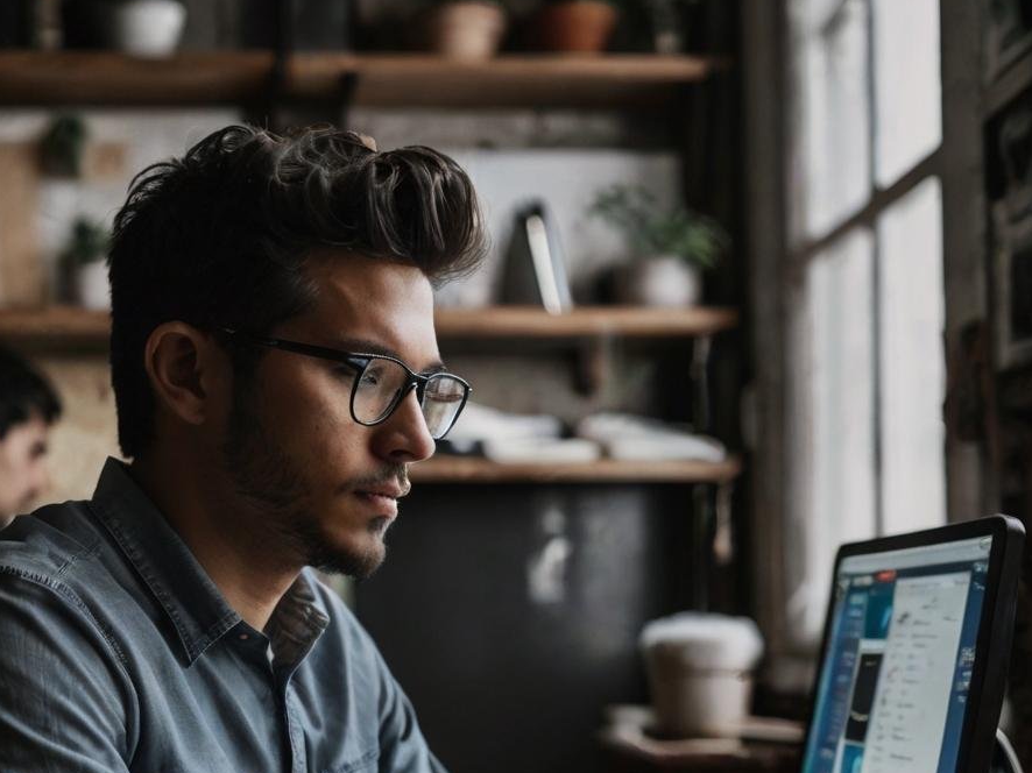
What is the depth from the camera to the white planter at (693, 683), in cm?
303.5
